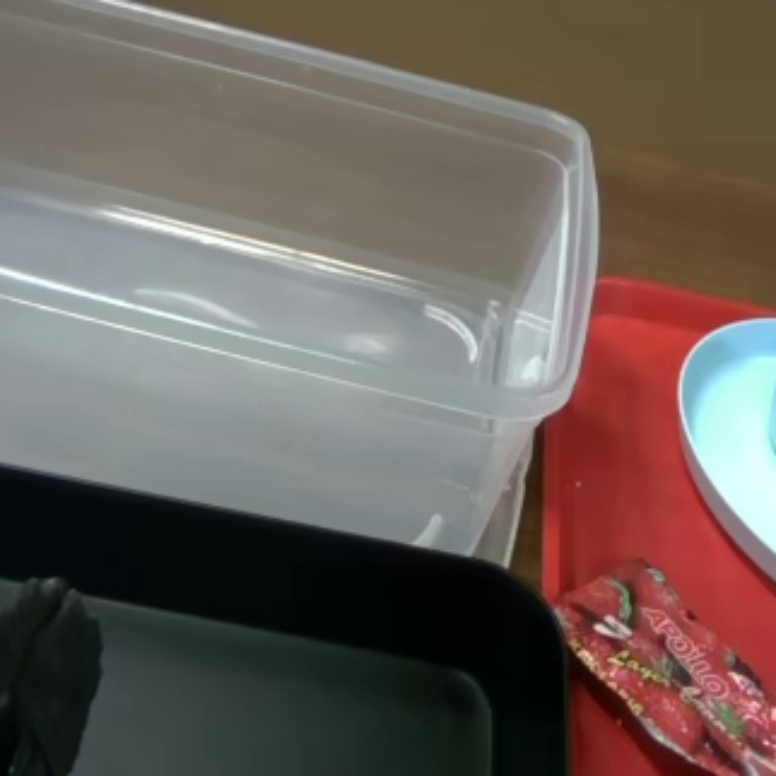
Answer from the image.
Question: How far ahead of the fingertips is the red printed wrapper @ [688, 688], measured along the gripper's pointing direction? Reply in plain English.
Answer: I'd say 10 centimetres.

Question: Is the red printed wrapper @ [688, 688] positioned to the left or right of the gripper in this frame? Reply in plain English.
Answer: Right!

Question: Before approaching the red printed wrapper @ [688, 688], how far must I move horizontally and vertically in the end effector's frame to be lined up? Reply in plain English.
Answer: The gripper should go 7 centimetres right and 13 centimetres down.

